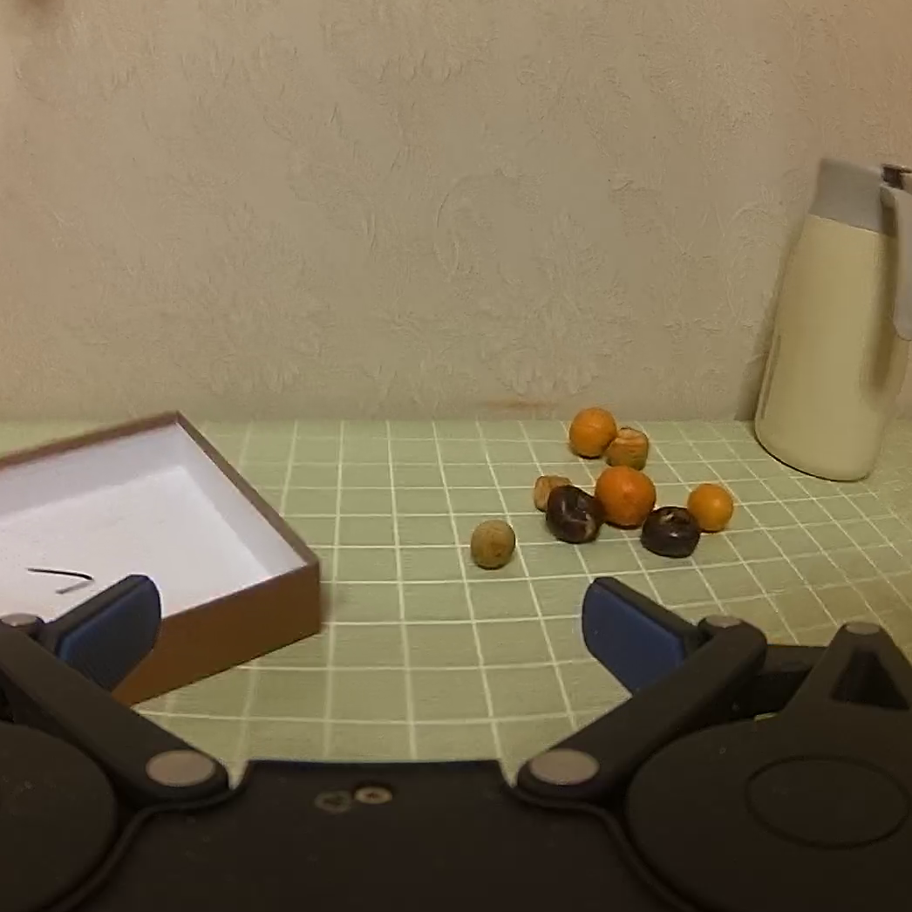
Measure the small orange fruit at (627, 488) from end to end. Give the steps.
True span ≈ 3.8 cm
Endpoints: (610, 523), (637, 470)
Span in pixels = √((637 − 610)² + (523 − 470)²) = 59 px
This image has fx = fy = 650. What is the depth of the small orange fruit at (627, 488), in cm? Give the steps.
Depth = focal length × true span ÷ span in pixels = 650 × 3.8 ÷ 59 = 41.9 cm
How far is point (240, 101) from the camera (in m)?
0.454
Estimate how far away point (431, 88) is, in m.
0.456
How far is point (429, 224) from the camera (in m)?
0.502
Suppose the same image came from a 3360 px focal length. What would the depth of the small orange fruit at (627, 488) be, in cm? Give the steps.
Depth = focal length × true span ÷ span in pixels = 3360 × 3.8 ÷ 59 = 216.4 cm
